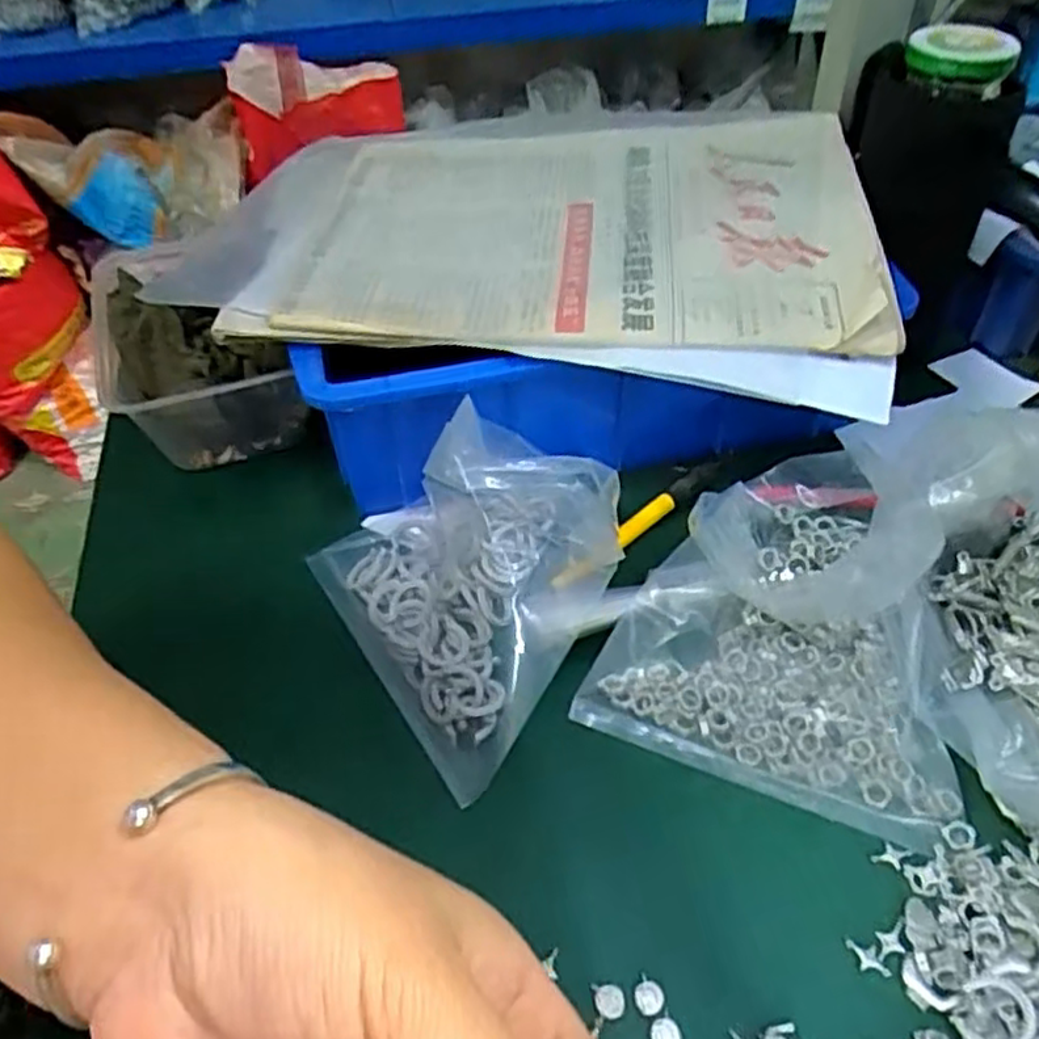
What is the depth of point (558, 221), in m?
0.408
